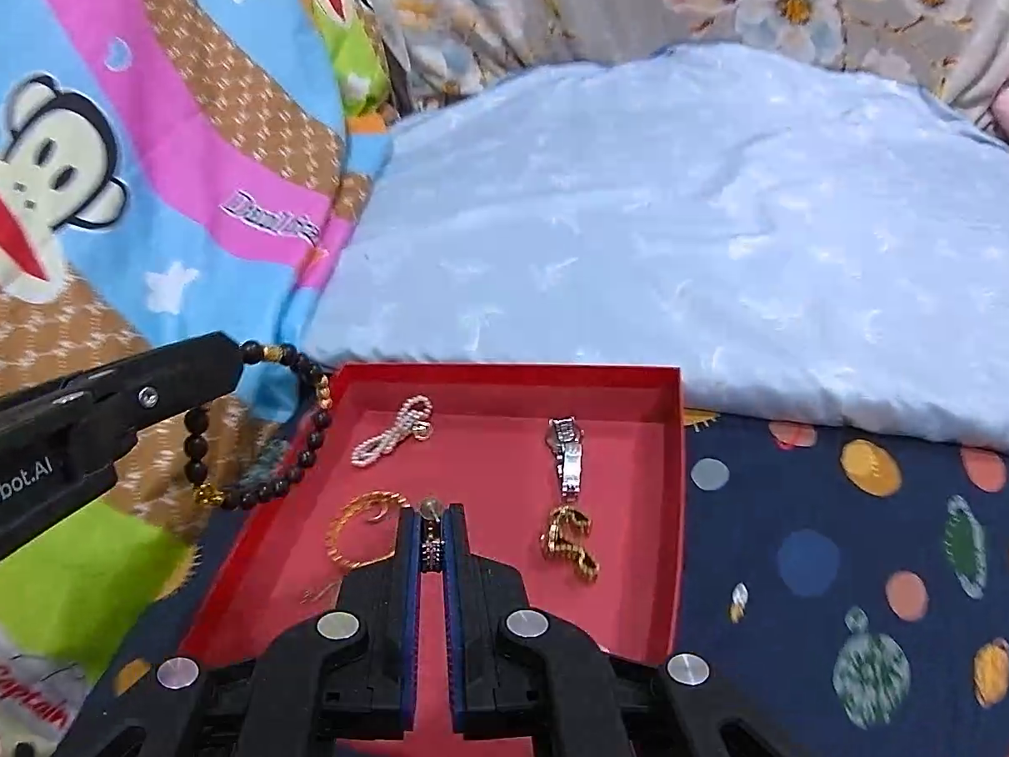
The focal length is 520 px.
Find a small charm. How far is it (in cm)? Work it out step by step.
Position in the image: (413, 418)
Edges: (365, 466), (432, 405)
Apparent span = √((432 - 365)² + (466 - 405)²) = 91 px
Actual span ≈ 6.6 cm
Depth = focal length × actual span / apparent span = 520 × 6.6 / 91 = 37.7 cm
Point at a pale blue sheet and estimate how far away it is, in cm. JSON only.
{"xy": [811, 241], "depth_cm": 35.7}
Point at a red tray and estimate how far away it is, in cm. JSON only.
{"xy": [487, 459], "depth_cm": 34.4}
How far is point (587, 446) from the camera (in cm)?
32.9
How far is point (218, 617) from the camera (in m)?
0.265
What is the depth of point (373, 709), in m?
0.063
